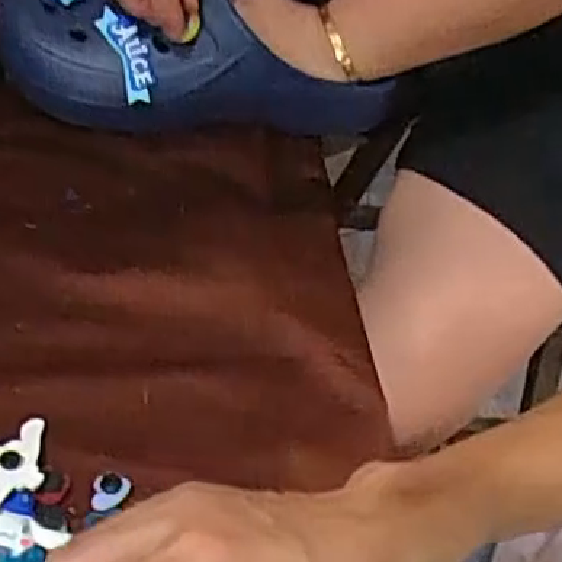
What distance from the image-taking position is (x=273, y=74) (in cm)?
60.7

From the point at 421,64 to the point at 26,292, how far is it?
299 millimetres

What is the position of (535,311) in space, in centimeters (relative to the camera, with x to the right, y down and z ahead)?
(18.3, 2.2, 66.5)

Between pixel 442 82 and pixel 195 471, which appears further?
pixel 442 82

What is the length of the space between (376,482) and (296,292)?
20.5cm

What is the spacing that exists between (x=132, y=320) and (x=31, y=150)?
0.16 m

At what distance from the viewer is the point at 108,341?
505 millimetres

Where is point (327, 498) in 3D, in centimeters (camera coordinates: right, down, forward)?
(1.7, 8.0, 33.1)

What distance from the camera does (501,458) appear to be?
0.35m

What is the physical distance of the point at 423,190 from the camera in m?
0.68

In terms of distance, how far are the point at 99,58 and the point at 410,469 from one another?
37.0 centimetres

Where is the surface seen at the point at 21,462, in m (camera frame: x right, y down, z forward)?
(-0.129, 0.090, 0.441)

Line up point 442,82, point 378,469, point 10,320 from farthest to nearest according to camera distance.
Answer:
point 442,82 > point 10,320 > point 378,469

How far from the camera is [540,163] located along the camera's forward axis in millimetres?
699

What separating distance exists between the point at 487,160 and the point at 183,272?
0.910 ft

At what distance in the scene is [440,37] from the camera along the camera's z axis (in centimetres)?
59.3

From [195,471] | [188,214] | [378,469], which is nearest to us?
[378,469]

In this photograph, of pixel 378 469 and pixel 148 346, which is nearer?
pixel 378 469

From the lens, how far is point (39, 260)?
53.6cm

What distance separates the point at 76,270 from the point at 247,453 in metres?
0.15

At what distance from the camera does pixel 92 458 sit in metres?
0.46

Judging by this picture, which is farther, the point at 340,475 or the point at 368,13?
the point at 368,13

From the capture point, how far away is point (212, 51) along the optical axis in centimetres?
59.4
